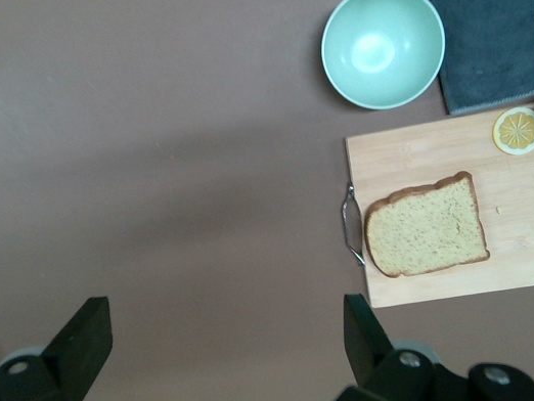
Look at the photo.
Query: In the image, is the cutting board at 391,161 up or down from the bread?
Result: up
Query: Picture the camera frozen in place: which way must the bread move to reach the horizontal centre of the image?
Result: left
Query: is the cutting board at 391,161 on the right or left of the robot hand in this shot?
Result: right
